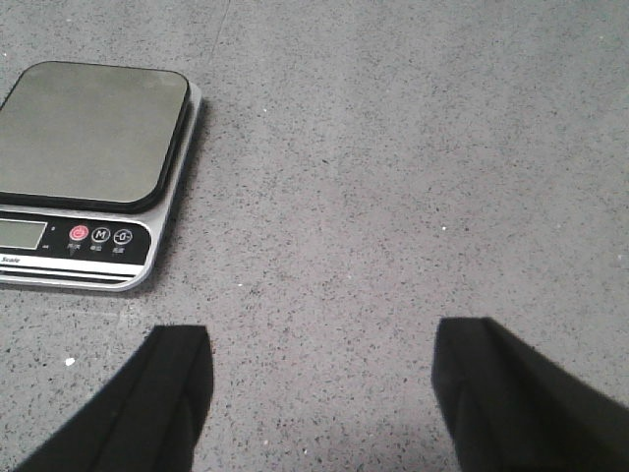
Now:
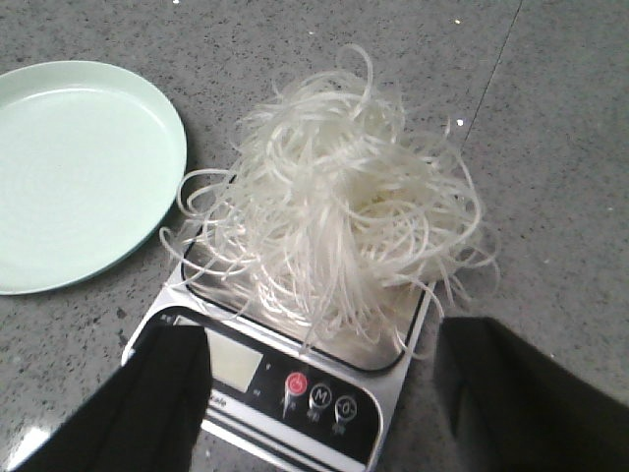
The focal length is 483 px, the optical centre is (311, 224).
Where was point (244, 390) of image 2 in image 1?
[34, 248]
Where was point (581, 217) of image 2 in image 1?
[297, 94]
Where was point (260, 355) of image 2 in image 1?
[45, 223]
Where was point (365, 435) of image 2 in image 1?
[140, 247]
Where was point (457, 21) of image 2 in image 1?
out of view
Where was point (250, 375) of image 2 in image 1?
[38, 237]
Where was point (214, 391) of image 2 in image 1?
[8, 255]
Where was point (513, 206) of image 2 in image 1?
[247, 98]
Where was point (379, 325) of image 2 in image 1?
[136, 174]
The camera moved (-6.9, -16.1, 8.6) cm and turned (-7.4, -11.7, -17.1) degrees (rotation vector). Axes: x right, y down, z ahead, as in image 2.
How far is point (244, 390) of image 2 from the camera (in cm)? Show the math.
In image 1: (34, 248)
Lens distortion: small
With the camera's turn undone = (34, 248) rotated by (7.4, 11.7, 17.1) degrees = (163, 124)
Parallax in y = 124 − 390 = -266 px
Pixels from centre = 124 − 224 = -100 px
Depth = (focal length × move down − pixels from centre × move ahead) ÷ parallax = (483 × (-16.1) − (-100) × 8.6) ÷ (-266) = (-7776.3 − (-860)) ÷ (-266) = -6916.3 ÷ (-266) = 26.0 cm
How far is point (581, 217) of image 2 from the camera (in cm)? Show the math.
In image 1: (297, 94)
Lens distortion: small
With the camera's turn undone = (297, 94) rotated by (7.4, 11.7, 17.1) degrees = (449, 38)
Parallax in y = 38 − 217 = -179 px
Pixels from centre = 38 − 224 = -186 px
Depth = (focal length × move down − pixels from centre × move ahead) ÷ parallax = (483 × (-16.1) − (-186) × 8.6) ÷ (-179) = (-7776.3 − (-1599.6)) ÷ (-179) = -6176.7 ÷ (-179) = 34.5 cm
